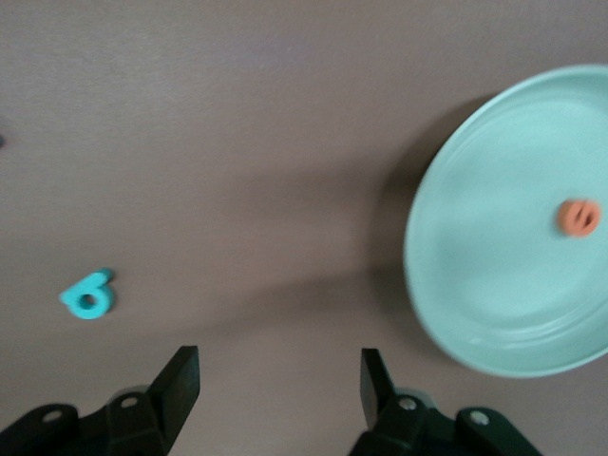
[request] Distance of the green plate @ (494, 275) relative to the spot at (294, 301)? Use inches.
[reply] 5 inches.
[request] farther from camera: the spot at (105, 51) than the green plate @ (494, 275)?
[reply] No.
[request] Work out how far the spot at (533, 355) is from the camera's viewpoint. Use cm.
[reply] 26 centimetres.
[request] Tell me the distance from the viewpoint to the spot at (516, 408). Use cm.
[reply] 29 centimetres.
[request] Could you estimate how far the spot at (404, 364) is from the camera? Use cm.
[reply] 27 centimetres.
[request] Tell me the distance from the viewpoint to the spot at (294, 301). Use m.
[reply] 0.25 metres.
